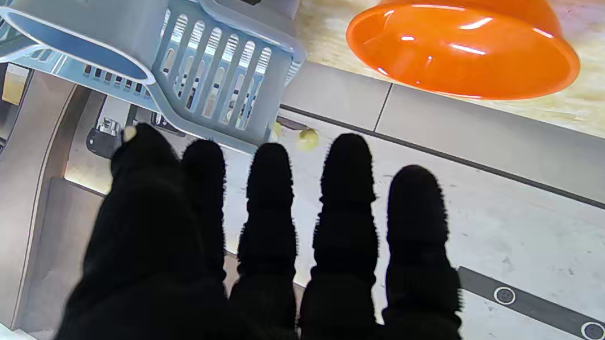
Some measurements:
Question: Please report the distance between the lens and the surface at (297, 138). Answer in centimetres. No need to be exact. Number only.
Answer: 62

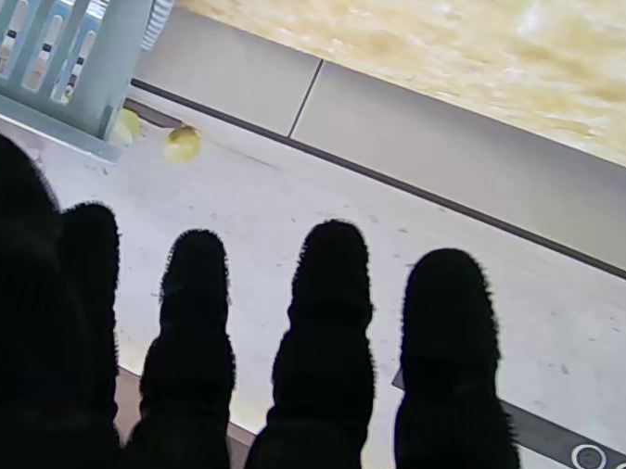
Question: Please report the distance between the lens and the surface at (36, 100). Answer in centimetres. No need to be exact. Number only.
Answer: 30

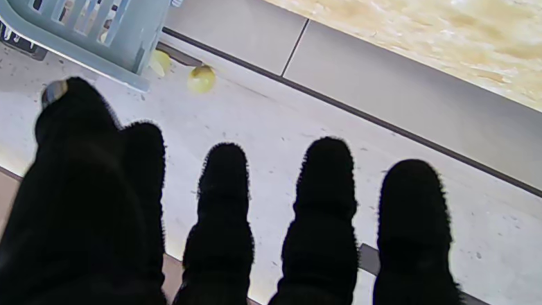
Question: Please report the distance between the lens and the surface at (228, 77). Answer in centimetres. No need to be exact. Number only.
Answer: 58

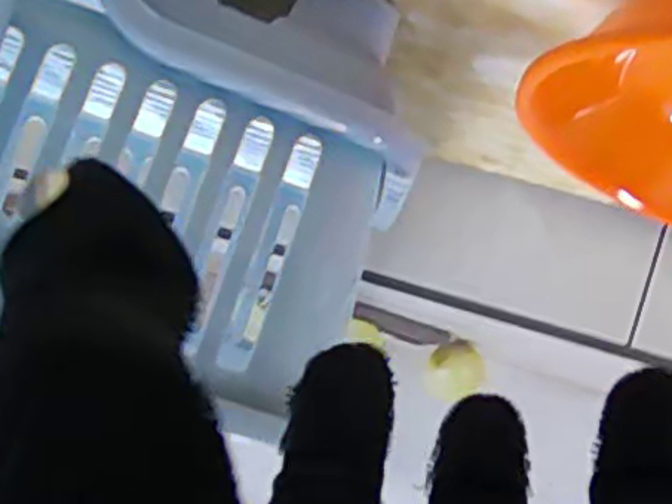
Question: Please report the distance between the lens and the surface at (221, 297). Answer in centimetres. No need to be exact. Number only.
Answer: 33

